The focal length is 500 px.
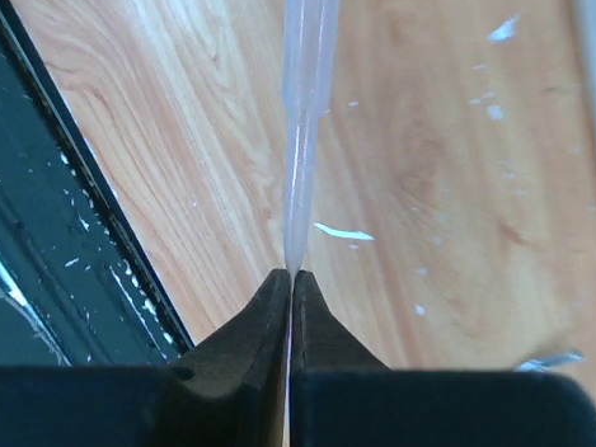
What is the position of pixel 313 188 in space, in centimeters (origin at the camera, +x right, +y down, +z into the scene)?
(0.9, -2.0, 27.7)

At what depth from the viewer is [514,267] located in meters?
0.30

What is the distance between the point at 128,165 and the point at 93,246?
0.175 feet

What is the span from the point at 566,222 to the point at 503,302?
2.44 inches

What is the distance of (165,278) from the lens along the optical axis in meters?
0.29

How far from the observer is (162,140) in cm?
26.4

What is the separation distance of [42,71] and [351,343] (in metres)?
0.24

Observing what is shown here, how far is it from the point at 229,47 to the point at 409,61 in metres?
0.09

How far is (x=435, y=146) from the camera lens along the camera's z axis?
27.1 cm

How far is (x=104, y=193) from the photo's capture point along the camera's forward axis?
279 millimetres

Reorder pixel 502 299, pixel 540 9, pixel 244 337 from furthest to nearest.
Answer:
pixel 502 299, pixel 540 9, pixel 244 337

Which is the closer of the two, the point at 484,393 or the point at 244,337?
the point at 484,393

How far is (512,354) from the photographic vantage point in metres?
0.32

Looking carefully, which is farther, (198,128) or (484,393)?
(198,128)

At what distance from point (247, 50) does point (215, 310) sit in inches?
5.94

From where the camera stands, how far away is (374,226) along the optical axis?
286 millimetres

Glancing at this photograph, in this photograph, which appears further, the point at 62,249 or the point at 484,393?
the point at 62,249

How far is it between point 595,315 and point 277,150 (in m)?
0.23

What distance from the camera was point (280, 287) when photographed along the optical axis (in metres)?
0.13

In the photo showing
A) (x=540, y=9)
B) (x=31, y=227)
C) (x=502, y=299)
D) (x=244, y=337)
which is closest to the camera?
(x=244, y=337)

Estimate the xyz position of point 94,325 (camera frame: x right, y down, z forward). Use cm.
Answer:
(-12.2, 6.1, 30.0)

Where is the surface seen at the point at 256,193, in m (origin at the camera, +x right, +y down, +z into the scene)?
(-0.023, -0.017, 0.276)

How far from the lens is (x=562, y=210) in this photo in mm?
288
